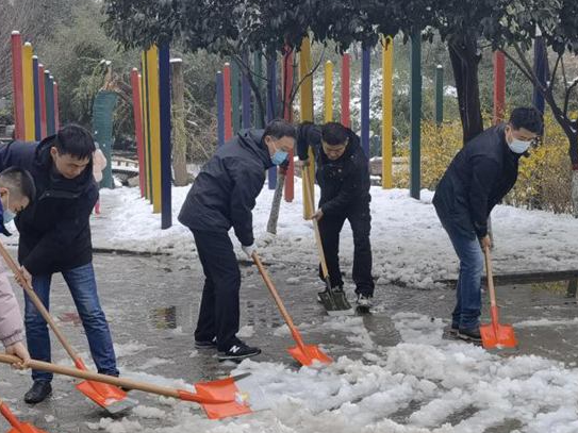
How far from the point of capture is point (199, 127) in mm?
23495

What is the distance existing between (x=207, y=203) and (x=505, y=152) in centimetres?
204

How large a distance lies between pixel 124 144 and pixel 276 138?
2164cm

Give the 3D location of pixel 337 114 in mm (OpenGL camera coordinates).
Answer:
(1158, 2401, -25644)

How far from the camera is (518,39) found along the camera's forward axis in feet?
30.5

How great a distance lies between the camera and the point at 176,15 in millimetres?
9848

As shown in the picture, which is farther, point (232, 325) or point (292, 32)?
point (292, 32)

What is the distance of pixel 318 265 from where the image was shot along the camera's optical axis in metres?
10.5

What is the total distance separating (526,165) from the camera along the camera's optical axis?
14.2 meters

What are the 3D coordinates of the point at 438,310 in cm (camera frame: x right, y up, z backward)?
(117, -73, -842)

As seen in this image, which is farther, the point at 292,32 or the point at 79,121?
the point at 79,121

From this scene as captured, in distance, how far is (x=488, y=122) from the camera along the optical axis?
60.3 ft

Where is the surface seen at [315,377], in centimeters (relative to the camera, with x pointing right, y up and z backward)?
(16, -96, -639)

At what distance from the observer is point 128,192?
18598mm

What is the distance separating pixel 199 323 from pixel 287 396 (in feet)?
5.41

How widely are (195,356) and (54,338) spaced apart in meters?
1.26

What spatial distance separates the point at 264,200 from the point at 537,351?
8223mm

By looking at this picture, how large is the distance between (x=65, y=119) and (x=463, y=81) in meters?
18.5

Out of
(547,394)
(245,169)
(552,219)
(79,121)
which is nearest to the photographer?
(547,394)

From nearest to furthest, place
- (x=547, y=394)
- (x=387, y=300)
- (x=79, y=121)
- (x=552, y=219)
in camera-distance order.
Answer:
(x=547, y=394), (x=387, y=300), (x=552, y=219), (x=79, y=121)

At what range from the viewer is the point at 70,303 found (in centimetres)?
900

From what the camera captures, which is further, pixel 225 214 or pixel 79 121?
pixel 79 121

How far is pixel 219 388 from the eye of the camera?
540 centimetres
